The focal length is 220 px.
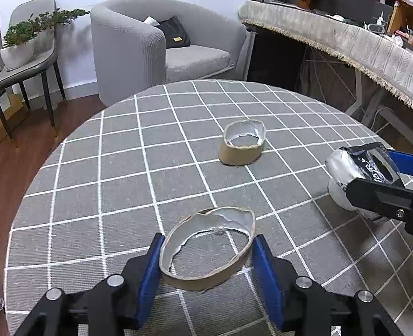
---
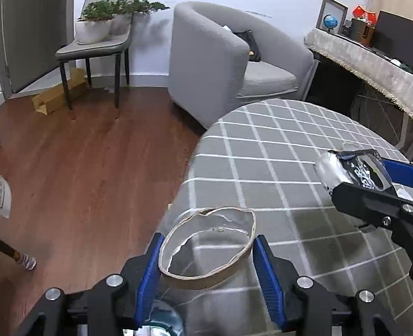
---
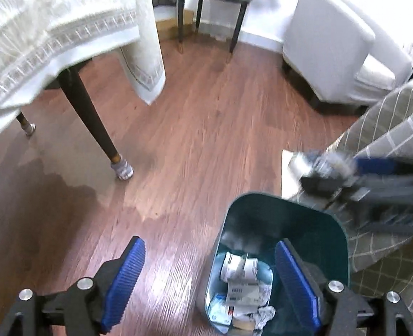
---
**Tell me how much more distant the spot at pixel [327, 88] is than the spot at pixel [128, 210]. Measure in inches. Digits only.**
11.7

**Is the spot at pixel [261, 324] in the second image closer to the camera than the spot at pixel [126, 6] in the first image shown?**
yes

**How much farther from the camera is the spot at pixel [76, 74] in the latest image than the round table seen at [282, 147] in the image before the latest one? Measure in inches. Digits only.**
3.6

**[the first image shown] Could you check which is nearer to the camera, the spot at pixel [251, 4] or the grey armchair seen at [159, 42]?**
grey armchair seen at [159, 42]

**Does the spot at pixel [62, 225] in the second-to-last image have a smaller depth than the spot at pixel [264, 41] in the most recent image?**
yes

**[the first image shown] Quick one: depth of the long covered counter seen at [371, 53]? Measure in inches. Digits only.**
23.1

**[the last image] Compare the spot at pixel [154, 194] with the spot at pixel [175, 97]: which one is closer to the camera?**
spot at pixel [154, 194]

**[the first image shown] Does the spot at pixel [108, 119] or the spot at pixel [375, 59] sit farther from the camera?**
spot at pixel [375, 59]

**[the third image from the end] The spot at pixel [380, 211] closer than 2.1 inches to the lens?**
no

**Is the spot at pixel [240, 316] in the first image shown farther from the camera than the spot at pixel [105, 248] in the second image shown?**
no

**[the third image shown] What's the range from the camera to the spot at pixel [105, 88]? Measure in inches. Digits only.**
36.3

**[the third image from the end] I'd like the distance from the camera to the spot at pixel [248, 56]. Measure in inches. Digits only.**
52.8

